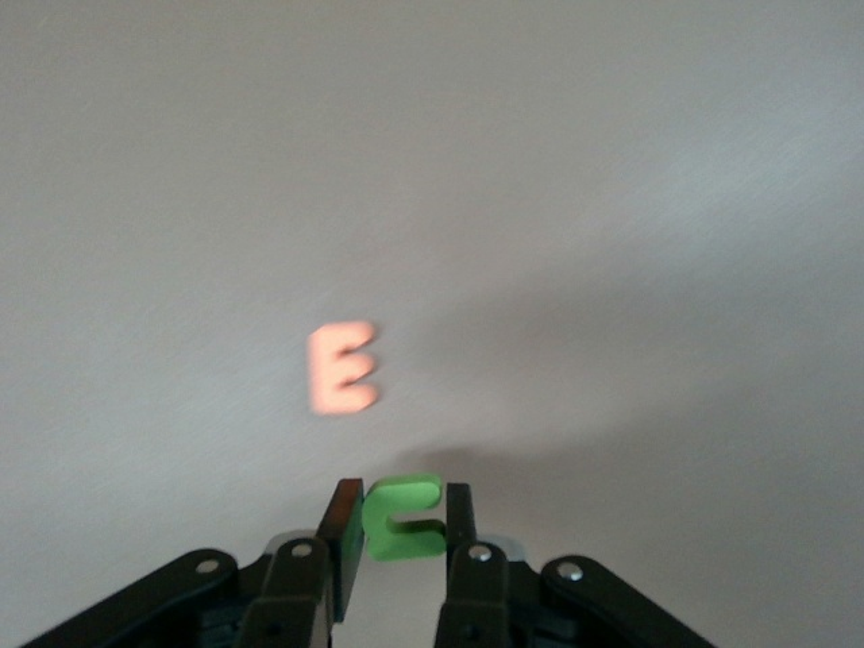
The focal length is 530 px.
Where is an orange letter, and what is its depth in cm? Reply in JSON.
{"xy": [340, 369], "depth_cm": 19.5}
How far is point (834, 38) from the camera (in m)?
0.19
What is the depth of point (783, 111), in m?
0.19
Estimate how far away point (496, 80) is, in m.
0.20
